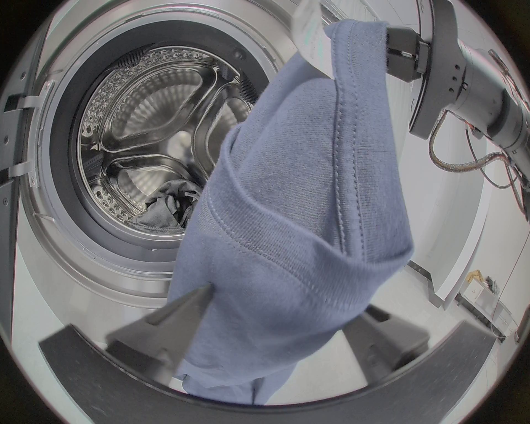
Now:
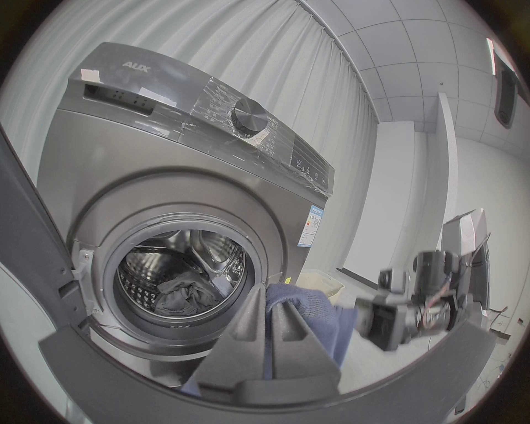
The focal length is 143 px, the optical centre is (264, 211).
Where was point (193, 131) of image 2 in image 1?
out of view
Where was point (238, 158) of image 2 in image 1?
out of view
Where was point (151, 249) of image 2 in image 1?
[146, 163]
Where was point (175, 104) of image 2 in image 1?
out of view
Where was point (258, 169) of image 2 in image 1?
out of view
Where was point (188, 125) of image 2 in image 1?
out of view
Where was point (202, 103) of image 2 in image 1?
out of view
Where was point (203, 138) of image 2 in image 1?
out of view
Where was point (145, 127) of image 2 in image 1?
out of view
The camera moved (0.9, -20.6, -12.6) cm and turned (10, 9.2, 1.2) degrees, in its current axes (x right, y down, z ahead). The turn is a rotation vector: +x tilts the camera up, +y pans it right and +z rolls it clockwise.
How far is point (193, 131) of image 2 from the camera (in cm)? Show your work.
Same point in image 1: out of view, so can't triangulate
Depth by eye ≈ 16.4 cm
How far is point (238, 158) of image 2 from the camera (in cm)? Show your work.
Same point in image 1: out of view, so can't triangulate
Depth by eye ≈ 20.9 cm
